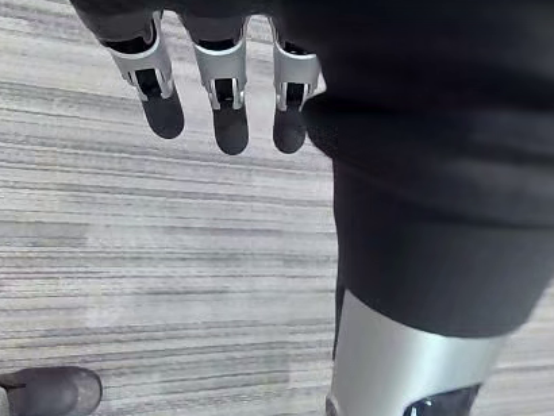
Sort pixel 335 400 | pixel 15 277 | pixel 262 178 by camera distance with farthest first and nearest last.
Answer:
1. pixel 262 178
2. pixel 15 277
3. pixel 335 400

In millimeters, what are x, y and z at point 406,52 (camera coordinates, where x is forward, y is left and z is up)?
(50, -16, 20)

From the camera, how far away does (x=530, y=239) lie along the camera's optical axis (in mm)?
59

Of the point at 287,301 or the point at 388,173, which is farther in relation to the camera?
the point at 287,301

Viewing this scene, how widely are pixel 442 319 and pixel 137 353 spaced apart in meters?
0.542

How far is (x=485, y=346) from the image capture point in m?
0.075

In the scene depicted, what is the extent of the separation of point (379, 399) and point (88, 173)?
54.3 cm

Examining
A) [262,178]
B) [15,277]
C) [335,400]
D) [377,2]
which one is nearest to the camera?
[377,2]

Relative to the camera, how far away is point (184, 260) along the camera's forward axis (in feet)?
1.871

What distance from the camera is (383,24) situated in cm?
5.0

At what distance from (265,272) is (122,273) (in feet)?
0.627

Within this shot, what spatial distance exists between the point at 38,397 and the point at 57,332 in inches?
2.80

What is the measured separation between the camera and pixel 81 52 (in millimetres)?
569

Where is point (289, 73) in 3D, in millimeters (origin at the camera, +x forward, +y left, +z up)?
(135, -4, 45)

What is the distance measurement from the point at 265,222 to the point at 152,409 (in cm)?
28.5

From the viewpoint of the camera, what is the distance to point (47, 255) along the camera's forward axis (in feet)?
1.725

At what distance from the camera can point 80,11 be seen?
97 mm

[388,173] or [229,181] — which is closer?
[388,173]

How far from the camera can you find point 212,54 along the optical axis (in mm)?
143

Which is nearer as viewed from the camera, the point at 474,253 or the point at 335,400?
the point at 474,253

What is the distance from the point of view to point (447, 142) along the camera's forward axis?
0.177ft

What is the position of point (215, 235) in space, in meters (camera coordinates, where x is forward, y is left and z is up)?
(0.587, 0.087, -0.039)

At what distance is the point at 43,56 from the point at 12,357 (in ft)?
1.231
